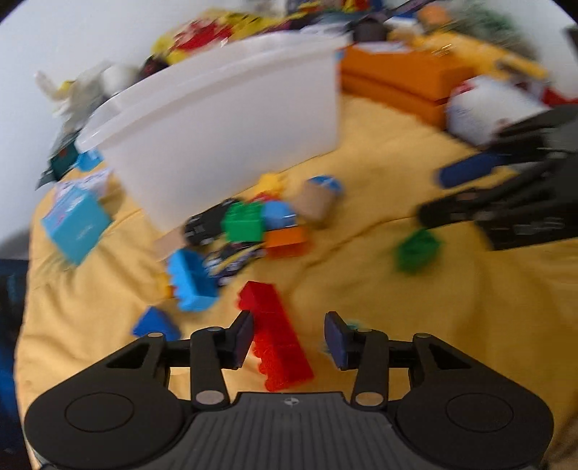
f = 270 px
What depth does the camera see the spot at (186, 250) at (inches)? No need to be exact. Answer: 8 inches
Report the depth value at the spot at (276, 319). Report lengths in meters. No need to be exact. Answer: 0.15 meters
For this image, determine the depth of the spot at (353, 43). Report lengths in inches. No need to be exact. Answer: 14 inches
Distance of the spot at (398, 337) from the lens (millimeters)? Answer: 160 millimeters
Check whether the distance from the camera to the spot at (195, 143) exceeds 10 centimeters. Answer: yes
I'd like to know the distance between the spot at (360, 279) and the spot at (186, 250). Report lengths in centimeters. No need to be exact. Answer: 14 centimeters
